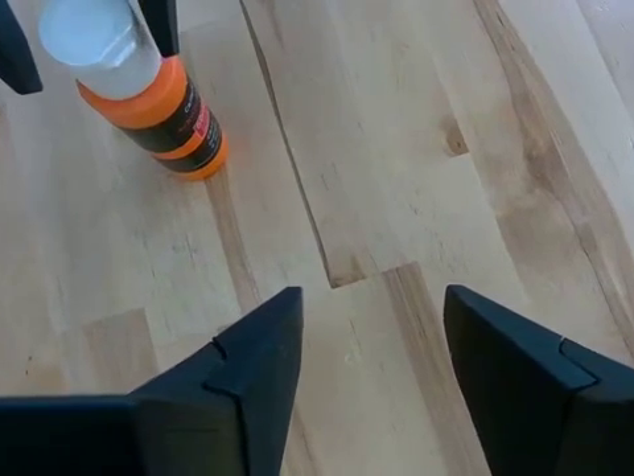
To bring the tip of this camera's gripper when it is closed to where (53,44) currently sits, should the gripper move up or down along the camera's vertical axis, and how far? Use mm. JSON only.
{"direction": "up", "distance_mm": 72}

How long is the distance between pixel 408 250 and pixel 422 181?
35mm

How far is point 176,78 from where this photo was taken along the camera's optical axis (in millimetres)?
152

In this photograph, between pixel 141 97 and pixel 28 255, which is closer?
pixel 141 97

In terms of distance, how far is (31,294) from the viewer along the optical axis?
0.698 feet

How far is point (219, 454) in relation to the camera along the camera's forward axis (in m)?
0.054

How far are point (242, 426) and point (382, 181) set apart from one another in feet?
0.549

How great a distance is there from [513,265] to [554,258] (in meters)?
0.021

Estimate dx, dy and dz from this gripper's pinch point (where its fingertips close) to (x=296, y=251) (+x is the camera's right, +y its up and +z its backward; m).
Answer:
(-0.026, 0.011, -0.101)

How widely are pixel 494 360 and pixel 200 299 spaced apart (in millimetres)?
157

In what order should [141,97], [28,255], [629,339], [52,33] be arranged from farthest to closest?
[28,255] > [629,339] > [141,97] > [52,33]

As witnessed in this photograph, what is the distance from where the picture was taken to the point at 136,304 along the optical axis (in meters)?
0.209

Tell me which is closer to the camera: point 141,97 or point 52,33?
point 52,33

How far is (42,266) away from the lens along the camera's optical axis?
21.5 centimetres

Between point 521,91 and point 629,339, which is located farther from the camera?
point 521,91

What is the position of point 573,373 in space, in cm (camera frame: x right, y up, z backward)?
(3.8, -2.0, -6.1)

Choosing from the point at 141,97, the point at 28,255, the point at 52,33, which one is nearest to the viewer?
the point at 52,33

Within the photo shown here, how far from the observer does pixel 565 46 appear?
0.726 ft

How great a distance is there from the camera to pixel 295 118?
8.73 inches

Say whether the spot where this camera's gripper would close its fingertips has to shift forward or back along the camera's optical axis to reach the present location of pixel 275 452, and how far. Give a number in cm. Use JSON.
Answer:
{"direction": "back", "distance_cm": 2.7}

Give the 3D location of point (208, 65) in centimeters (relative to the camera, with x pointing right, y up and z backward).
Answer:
(-5.7, 9.1, -22.9)

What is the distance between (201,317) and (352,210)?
0.088m

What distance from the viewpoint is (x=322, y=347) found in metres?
0.202

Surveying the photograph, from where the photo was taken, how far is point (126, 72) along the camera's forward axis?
0.135m

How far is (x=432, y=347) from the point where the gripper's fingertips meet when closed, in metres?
0.104

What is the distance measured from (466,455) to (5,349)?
0.219 meters

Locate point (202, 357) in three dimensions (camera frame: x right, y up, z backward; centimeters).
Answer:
(-1.8, -1.9, -7.1)
